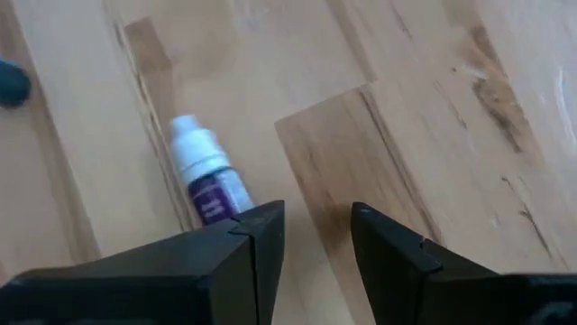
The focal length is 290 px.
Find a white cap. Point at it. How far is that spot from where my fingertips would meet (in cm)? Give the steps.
Where the fingertips would meet: pixel (322, 213), depth: about 10.9 cm
White cap: pixel (199, 154), depth: about 10.7 cm
Forward = object depth - fingertip depth = 10.7 - 10.9 = -0.2 cm
Right of the fingertips: about -4.5 cm
Down from the fingertips: about -2.2 cm
Straight-line distance = sqrt(forward^2 + right^2 + down^2) = sqrt((-0.2)^2 + (-4.5)^2 + (-2.2)^2) = 5.0 cm
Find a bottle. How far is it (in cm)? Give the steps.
Location: (219, 195)
Edge pixels: (180, 179), (227, 156)
Apparent size = sqrt((227 - 180)^2 + (179 - 156)^2) = 52 px
Real size: about 1.9 cm
Distance from the camera = focal length * real size / apparent size = 290 * 1.9 / 52 = 10.6 cm
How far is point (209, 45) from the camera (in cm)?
12.3
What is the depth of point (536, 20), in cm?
10.8
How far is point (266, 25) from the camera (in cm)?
12.1
